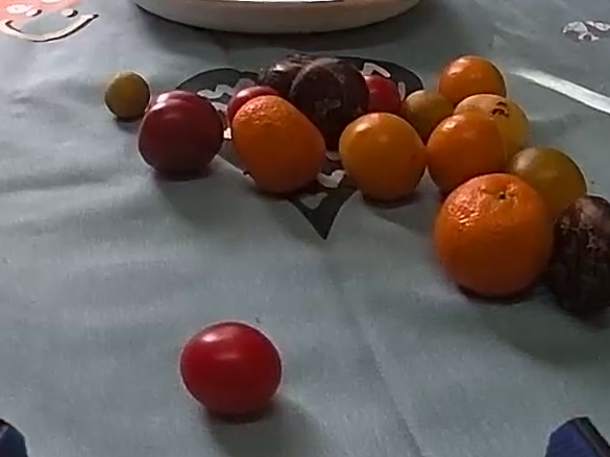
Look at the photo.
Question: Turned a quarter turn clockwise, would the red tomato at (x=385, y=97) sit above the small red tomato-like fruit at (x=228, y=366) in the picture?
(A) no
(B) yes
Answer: (A)

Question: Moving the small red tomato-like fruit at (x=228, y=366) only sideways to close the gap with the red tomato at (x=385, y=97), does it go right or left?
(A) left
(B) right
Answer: (B)

